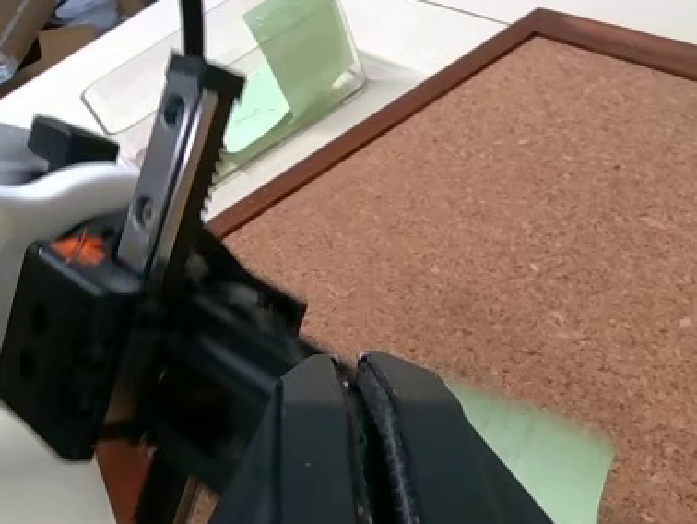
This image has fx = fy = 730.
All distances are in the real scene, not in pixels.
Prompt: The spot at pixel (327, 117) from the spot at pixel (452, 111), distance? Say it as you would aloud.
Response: Nine centimetres

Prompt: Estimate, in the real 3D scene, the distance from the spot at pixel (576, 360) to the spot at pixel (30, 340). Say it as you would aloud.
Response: Sixteen centimetres

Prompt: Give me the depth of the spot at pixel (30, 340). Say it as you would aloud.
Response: Thirteen centimetres

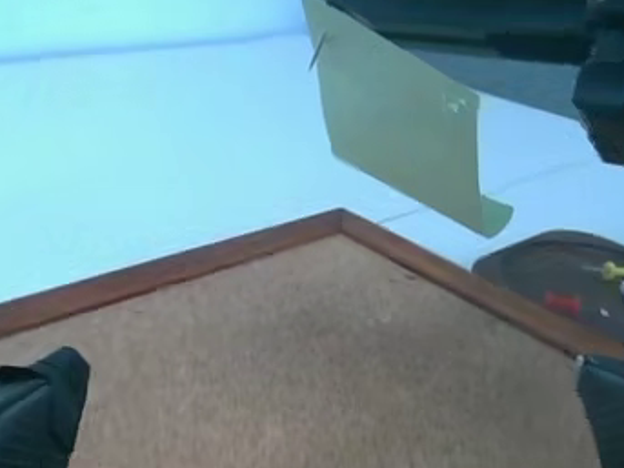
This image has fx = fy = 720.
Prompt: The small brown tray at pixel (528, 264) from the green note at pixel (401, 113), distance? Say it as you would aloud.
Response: Seventeen centimetres

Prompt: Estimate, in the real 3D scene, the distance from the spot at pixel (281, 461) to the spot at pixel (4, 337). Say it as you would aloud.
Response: Ten centimetres

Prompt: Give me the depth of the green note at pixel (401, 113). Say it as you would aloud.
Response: Seventeen centimetres

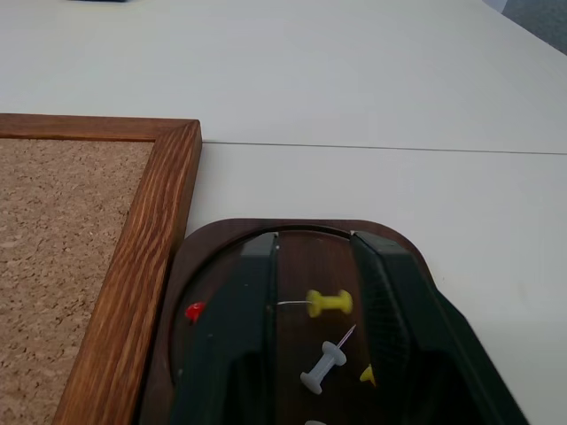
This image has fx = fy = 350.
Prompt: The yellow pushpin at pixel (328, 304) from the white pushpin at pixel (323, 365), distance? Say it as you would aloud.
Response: Two centimetres

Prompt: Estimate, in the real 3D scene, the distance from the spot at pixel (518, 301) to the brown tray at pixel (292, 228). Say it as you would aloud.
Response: Nine centimetres

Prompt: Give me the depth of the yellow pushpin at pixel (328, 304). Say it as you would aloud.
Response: Eleven centimetres

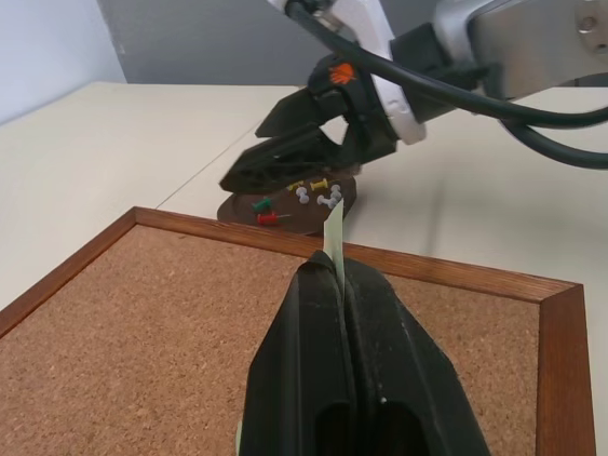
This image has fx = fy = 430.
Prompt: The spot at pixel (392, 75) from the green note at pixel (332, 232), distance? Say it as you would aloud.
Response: Nine centimetres

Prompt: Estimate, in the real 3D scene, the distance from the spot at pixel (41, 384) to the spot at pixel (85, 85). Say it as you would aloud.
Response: Sixty-four centimetres

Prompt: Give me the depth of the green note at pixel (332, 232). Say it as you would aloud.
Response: Eleven centimetres

